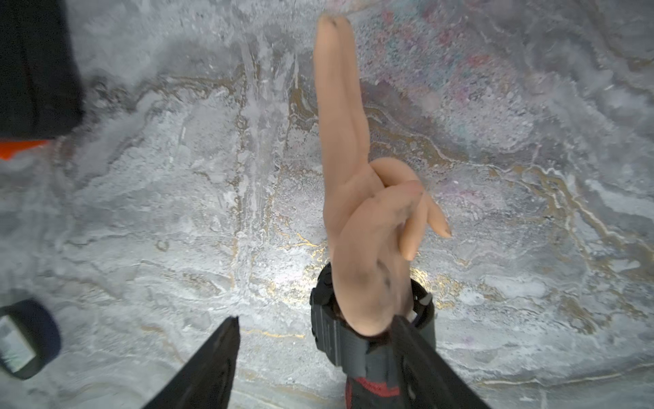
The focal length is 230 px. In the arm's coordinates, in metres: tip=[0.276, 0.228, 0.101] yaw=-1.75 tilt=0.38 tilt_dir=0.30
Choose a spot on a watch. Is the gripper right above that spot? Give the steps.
Watch: pixel (362, 354)
Spot straight below the gripper: (339, 251)
Error right in the picture ~ 0.018 m
Error up in the picture ~ -0.023 m
Picture right, in the arm's axes = (cos(yaw), sin(yaw)) = (cos(-1.75), sin(-1.75)) = (-0.178, -0.984)
Picture up, in the arm's axes = (-sin(yaw), cos(yaw)) = (0.984, -0.178)
Move = error right * picture right + error up * picture up = 0.018 * (-0.178, -0.984) + (-0.023) * (0.984, -0.178) = (-0.026, -0.014) m
Target = tip + move = (0.276, 0.228) + (-0.026, -0.014) = (0.250, 0.214) m
Distance to move = sqrt((-0.026)**2 + (-0.014)**2) = 0.030 m
Lined up (within 0.02 m)? 0.030 >= 0.02, so no
